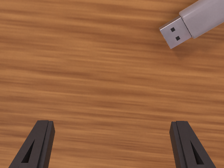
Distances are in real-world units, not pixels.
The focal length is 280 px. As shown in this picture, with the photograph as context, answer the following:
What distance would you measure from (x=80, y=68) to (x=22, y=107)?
0.149 ft

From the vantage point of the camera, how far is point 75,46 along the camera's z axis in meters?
0.15

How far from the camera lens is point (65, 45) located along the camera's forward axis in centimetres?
15.3

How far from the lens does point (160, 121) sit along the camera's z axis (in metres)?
0.17

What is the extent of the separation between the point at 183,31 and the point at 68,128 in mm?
92

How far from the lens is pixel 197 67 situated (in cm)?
15.6

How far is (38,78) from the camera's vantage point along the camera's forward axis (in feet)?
0.53

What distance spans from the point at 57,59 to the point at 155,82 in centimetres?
5.7

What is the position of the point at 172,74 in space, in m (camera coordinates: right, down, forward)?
(0.034, -0.005, 0.159)

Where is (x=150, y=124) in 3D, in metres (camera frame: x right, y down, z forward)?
(0.024, 0.025, 0.174)

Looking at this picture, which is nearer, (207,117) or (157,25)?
(157,25)

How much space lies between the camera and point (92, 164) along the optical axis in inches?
7.46

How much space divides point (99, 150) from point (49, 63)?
6.7 centimetres

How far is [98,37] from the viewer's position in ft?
0.49

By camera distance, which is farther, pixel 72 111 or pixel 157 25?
pixel 72 111

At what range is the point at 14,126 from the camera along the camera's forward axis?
7.00 inches
